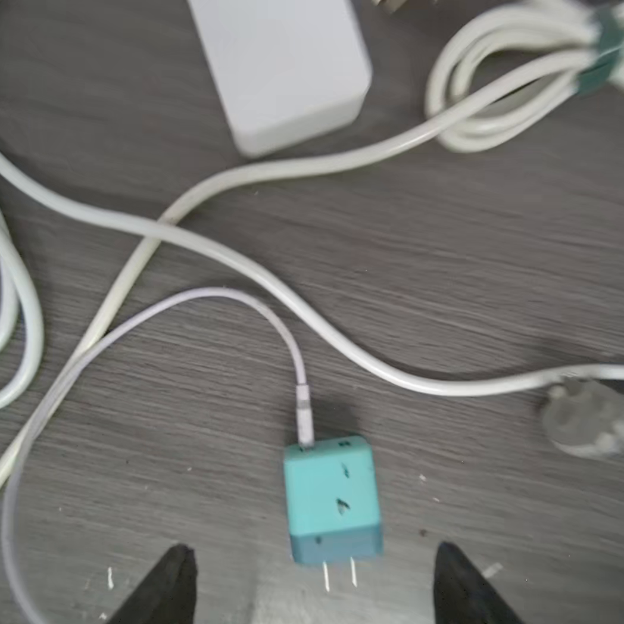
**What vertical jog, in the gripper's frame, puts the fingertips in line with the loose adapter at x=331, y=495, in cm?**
4.3 centimeters down

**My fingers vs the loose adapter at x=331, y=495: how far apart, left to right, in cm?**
1.1 centimeters right

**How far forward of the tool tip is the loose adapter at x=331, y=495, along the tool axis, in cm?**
6.3 centimeters

